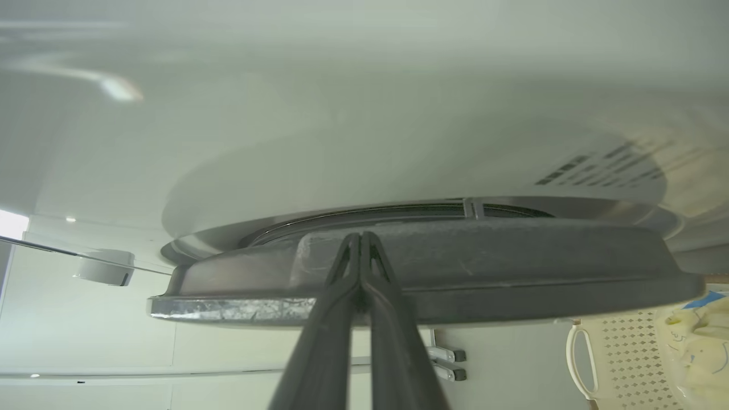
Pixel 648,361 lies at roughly 42.2 cm from the camera.
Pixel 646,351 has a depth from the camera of 42.6 cm.
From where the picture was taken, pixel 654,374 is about 41.7 cm away.
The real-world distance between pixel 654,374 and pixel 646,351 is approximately 3.7 cm.
